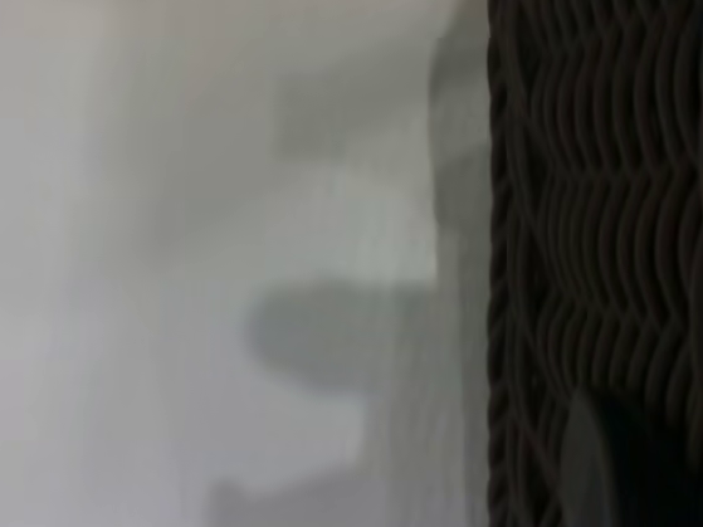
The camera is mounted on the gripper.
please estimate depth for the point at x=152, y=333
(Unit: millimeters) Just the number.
239
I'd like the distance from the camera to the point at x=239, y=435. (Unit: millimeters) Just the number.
235
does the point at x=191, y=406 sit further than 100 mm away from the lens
Yes.
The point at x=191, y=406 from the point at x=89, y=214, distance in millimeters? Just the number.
68
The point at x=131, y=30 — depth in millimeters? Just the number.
244
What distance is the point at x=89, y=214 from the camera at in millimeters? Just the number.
241
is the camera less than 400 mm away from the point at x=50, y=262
Yes.
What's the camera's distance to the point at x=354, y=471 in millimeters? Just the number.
232
